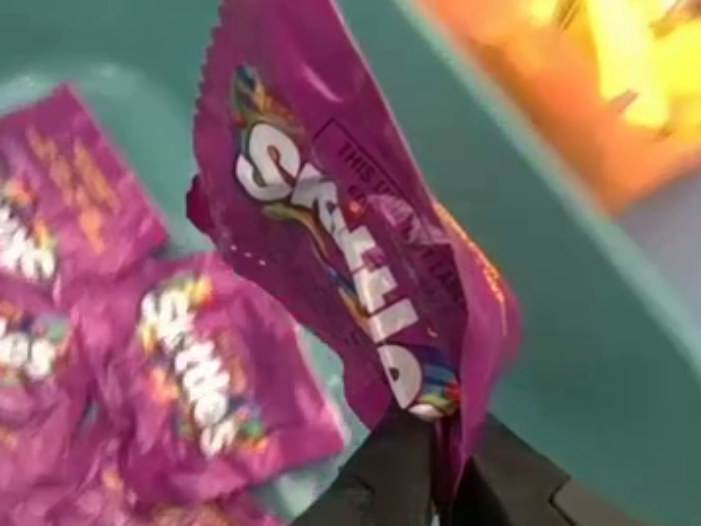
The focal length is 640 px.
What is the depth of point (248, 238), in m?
0.109
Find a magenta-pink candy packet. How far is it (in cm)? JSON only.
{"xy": [346, 246], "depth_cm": 9.3}
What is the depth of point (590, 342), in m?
0.135
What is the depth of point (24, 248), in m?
0.208
